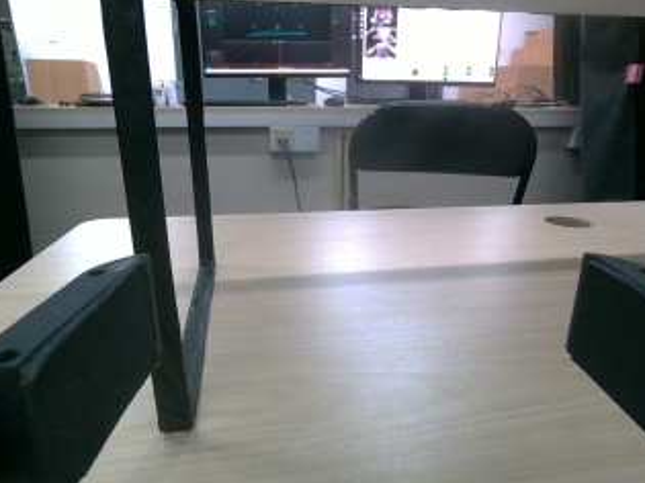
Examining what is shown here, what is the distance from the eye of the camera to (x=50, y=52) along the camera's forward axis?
350.1cm

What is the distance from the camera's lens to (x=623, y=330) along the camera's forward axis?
3.23 inches

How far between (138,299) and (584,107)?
1.73 metres

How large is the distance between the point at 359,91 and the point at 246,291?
71.02 inches

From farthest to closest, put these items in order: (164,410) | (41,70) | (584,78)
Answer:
(41,70)
(584,78)
(164,410)

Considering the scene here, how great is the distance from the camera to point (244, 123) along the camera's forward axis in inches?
59.09

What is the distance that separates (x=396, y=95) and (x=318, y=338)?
188.4cm

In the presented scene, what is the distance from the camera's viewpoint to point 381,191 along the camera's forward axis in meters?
1.57

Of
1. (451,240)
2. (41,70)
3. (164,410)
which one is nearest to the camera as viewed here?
(164,410)

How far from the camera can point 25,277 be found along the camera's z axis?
36.8cm

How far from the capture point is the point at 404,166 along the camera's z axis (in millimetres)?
1087

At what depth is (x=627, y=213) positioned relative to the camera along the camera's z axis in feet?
1.83

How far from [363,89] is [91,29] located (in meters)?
2.69

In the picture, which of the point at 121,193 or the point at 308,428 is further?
the point at 121,193

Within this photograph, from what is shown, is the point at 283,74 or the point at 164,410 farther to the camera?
the point at 283,74

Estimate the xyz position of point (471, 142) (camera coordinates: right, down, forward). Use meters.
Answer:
(0.345, -0.229, 1.032)

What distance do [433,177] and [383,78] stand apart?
21.06 inches

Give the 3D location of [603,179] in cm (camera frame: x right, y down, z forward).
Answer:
(92.4, -20.6, 146.7)

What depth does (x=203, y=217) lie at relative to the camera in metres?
0.37

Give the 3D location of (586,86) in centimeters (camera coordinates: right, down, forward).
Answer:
(87.1, -51.0, 146.8)

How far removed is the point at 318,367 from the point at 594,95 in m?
1.59

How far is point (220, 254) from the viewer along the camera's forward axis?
41.5 cm

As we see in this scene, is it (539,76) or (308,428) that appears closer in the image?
(308,428)
